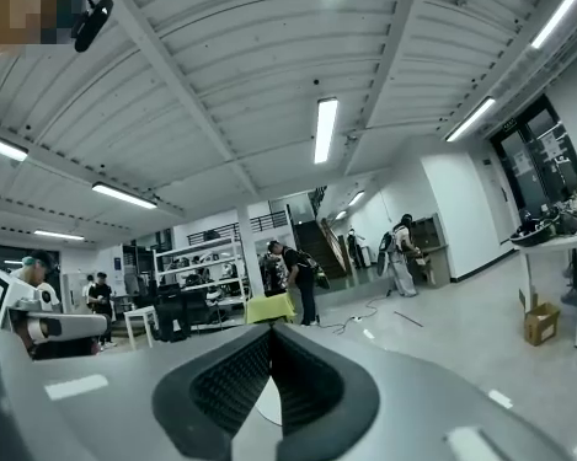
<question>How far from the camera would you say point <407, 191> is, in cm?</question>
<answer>400.1 centimetres</answer>
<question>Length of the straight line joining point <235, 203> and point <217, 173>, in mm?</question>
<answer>1199 millimetres</answer>
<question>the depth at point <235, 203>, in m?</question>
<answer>4.521 metres</answer>
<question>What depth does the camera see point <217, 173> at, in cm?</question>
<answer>340.2 centimetres</answer>
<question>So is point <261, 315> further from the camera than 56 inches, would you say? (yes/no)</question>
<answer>Yes</answer>
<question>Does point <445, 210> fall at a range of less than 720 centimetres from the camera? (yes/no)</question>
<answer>Yes</answer>
